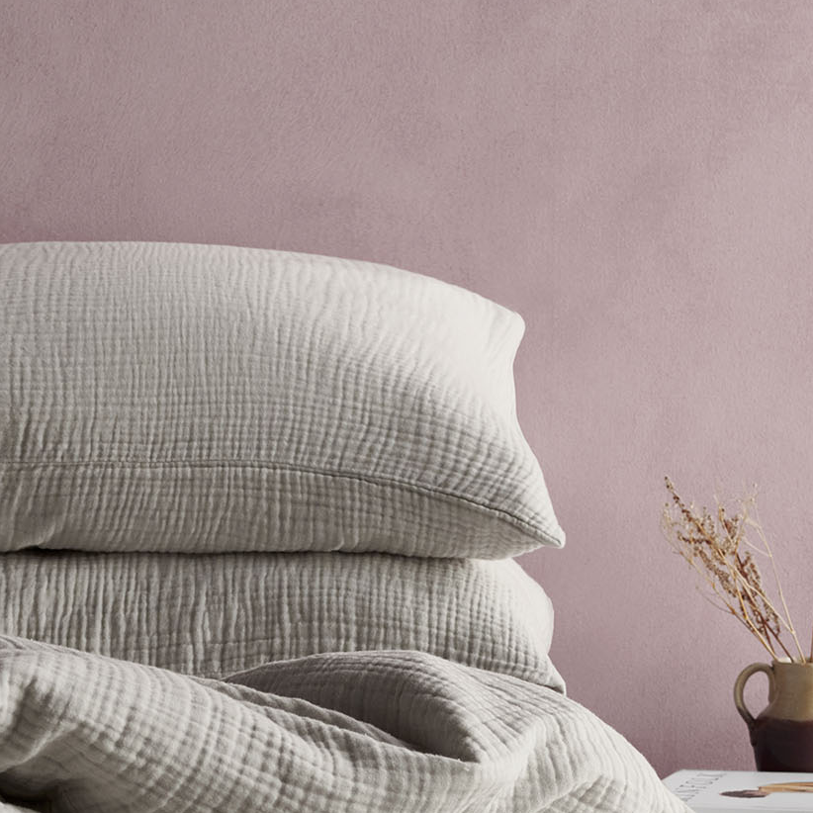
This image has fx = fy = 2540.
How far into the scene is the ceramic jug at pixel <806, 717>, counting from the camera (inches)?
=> 89.1
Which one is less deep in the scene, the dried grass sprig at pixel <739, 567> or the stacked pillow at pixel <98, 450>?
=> stacked pillow
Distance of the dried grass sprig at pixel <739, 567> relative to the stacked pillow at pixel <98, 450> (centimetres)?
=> 67.6
